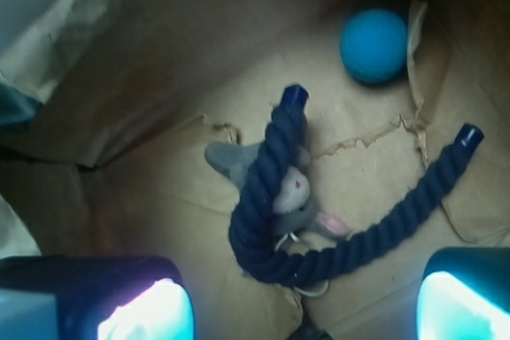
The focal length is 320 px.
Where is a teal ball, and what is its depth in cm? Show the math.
Position in the image: (373, 38)
Opposite edges: (340, 45), (406, 48)
Size in the image = √((406 - 340)² + (48 - 45)²) = 66 px
True size ≈ 3.4 cm
Distance from the camera = focal length × true size / size in the image = 320 × 3.4 / 66 = 16.5 cm
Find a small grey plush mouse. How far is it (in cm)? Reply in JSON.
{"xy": [294, 209], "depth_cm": 16.3}
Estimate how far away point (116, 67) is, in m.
0.16
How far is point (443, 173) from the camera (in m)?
0.17
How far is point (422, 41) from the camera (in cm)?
18.2
